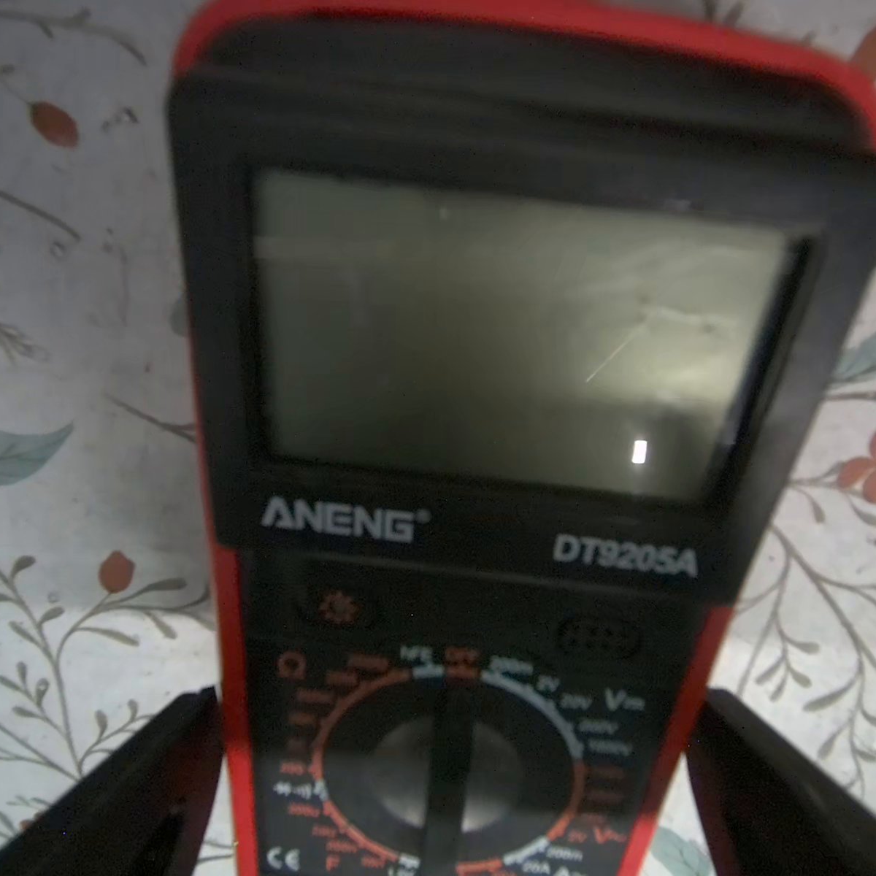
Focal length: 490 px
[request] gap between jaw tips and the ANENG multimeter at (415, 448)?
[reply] The gap is 2.2 inches.
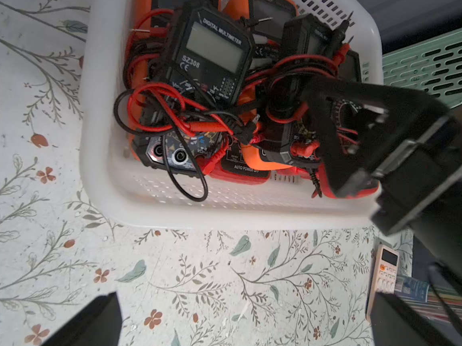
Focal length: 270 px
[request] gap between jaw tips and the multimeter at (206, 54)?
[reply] The gap is 6.3 inches.
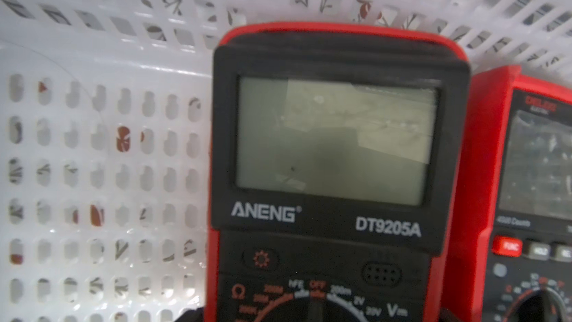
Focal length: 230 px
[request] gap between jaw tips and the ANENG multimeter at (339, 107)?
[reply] The gap is 3.1 inches.
